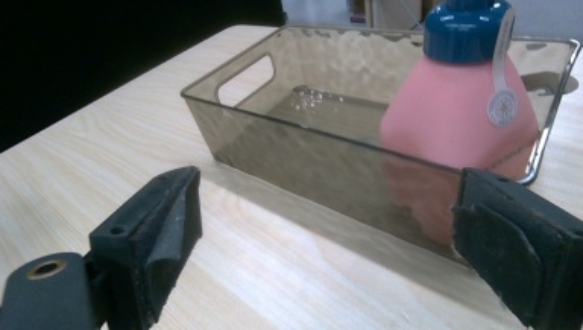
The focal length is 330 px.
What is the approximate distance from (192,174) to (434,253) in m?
0.17

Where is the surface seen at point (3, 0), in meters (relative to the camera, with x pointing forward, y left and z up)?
(0.749, 0.652, 0.372)

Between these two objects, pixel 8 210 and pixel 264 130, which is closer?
pixel 264 130

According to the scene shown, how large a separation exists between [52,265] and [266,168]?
0.690ft

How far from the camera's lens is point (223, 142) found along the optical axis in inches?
11.31

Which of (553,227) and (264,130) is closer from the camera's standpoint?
(553,227)

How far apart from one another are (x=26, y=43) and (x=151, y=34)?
0.36m

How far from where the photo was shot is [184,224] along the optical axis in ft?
0.28

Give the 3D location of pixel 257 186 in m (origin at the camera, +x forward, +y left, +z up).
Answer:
(0.289, 0.030, -0.018)

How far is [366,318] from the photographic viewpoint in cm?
18.9

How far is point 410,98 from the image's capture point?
0.558 feet

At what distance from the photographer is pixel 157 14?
3.550 ft

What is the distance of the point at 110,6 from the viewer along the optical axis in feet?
3.12

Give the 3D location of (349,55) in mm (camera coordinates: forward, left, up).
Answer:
(331, -59, 111)

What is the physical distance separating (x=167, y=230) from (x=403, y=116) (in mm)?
139

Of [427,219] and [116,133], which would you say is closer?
[427,219]

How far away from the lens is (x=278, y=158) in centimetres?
24.8

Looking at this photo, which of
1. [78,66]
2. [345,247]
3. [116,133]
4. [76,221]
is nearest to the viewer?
[345,247]

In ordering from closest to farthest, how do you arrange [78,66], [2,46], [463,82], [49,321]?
1. [49,321]
2. [463,82]
3. [2,46]
4. [78,66]

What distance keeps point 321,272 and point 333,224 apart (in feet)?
0.13

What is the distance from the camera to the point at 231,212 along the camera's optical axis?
273mm

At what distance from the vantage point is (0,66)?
2.524 ft

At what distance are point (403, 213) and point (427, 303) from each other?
5.2 cm
